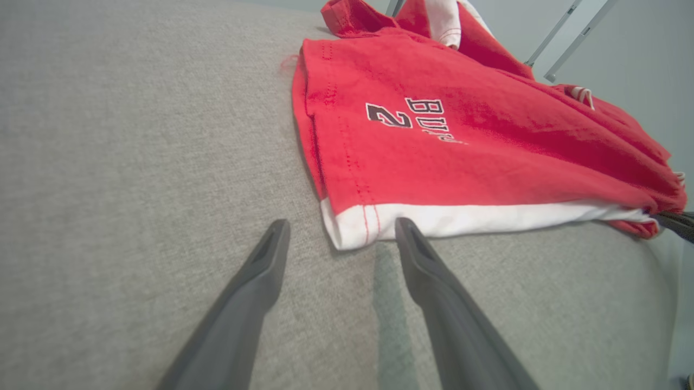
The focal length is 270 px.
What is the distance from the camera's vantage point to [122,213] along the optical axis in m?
0.087

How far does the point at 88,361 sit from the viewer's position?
0.208ft

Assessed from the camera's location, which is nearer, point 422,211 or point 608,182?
point 422,211

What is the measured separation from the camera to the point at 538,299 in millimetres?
132

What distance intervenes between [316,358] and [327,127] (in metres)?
0.103

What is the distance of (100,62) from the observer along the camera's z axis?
12.7cm

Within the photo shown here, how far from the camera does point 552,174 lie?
16.3 centimetres

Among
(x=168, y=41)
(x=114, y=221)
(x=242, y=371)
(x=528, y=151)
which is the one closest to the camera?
(x=242, y=371)

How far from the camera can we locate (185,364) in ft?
0.177

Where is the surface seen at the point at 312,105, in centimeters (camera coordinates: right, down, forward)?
(-1.9, -5.5, 14.6)

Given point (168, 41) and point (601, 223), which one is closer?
point (168, 41)

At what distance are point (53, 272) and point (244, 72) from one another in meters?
0.132

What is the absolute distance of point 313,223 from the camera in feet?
0.357

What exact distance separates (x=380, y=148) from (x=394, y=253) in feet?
0.185

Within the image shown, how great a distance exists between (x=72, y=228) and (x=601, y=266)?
0.276 meters

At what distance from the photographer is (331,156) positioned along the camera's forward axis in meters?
0.123

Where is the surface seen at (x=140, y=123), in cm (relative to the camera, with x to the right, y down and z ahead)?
(-8.8, -3.5, 11.1)

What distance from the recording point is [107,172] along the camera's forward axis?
3.66 inches

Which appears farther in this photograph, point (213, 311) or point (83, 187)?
point (83, 187)

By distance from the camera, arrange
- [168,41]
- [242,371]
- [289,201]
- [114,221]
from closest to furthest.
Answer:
[242,371] < [114,221] < [289,201] < [168,41]

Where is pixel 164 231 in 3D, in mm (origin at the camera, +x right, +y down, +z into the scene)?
(-61, 8, 88)

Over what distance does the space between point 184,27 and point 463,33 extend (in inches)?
8.73

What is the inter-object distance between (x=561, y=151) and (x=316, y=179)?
18.5 centimetres
